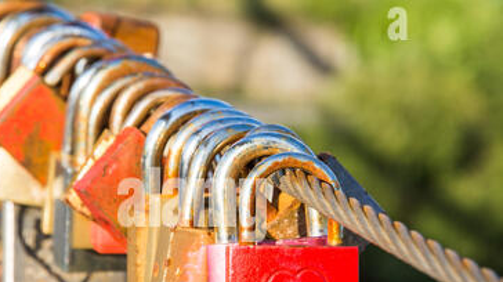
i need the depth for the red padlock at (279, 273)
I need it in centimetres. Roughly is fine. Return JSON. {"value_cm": 42}
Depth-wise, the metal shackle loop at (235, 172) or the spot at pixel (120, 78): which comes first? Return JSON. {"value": "metal shackle loop at (235, 172)"}
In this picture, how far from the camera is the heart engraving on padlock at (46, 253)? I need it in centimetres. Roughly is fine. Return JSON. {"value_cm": 58}
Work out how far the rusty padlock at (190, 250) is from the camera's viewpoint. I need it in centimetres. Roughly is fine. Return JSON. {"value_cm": 45}
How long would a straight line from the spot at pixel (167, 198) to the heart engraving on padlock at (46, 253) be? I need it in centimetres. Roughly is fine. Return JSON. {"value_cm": 13}
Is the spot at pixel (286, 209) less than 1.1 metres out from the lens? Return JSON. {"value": true}
